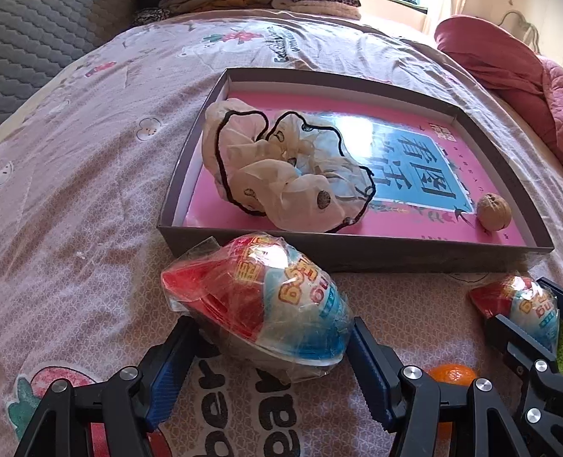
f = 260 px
(1) does point (212,292) sit closer to the lens than point (298,181) does
(Y/N)
Solution: Y.
(2) When you look at this photo, can you tell me which of the two, point (69,266) or point (219,62), is positioned farther away from the camera that took it?
Solution: Point (219,62) is the farther one.
(3) the depth at point (411,127) (mm)? A rough figure will do.
Solution: The camera is 253 millimetres from point (411,127).
(4) point (399,313) further from lens than point (148,50)
(Y/N)
Solution: N.
(5) Distance of point (411,127) relative to point (212,292) (mm)? A rough figure will do.
Solution: roughly 276 millimetres
